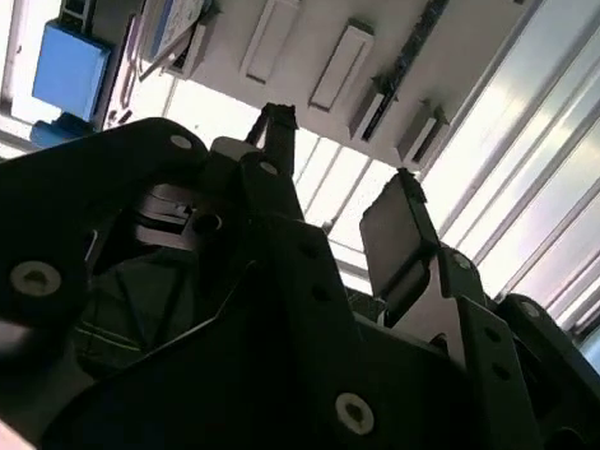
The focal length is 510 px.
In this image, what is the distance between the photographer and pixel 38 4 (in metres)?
0.296

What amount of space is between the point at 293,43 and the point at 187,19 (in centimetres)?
8.0

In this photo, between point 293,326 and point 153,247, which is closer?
point 293,326

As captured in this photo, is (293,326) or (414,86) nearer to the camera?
(293,326)

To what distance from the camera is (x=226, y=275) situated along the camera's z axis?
10.3 centimetres

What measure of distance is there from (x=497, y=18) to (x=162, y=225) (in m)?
0.257

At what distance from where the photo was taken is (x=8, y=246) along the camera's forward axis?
0.066m

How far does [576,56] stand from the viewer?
11.86 inches

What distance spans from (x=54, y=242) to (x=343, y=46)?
249 mm

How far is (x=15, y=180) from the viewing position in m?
0.076

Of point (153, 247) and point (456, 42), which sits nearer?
point (153, 247)

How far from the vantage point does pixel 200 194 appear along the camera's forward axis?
105mm

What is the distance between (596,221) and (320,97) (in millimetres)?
227

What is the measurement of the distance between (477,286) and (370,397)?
2.28 inches

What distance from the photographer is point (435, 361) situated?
0.292 ft

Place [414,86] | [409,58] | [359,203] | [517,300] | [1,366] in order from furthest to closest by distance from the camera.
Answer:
[359,203]
[414,86]
[409,58]
[517,300]
[1,366]

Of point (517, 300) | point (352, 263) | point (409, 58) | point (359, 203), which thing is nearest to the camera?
point (517, 300)

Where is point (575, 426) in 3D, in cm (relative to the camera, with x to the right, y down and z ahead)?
(5.2, 3.8, 9.6)

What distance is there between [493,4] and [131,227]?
26.1 cm

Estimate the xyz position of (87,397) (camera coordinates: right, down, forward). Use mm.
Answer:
(-25, 20, 61)

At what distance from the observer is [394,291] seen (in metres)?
0.131

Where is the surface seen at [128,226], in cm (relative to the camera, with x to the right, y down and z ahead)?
(-3.4, 0.0, 10.1)

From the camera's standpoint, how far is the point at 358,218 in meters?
0.376
